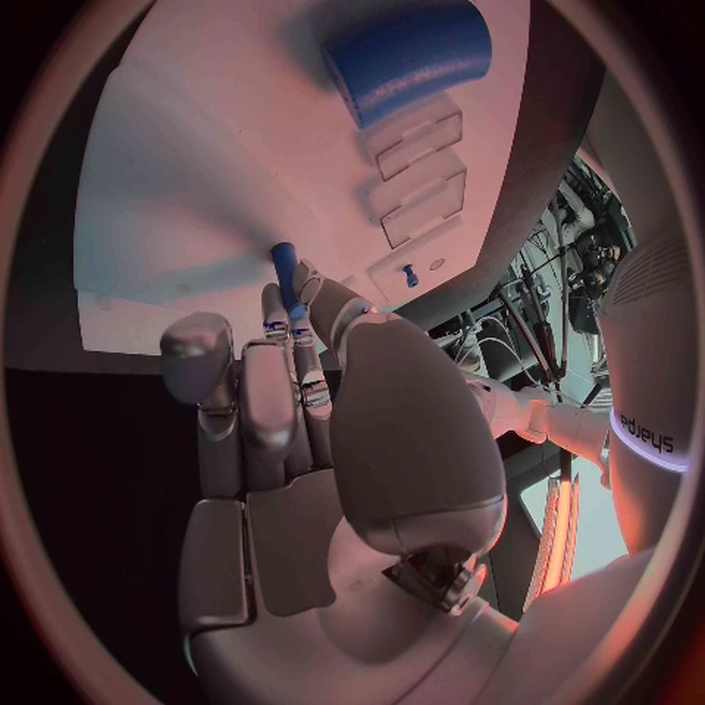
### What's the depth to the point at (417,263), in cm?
21.7

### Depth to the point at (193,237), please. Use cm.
9.1

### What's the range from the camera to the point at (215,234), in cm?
9.8

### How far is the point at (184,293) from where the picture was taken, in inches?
4.8

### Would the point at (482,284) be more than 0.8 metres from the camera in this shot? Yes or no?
no

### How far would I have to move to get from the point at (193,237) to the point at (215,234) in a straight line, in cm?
1.4

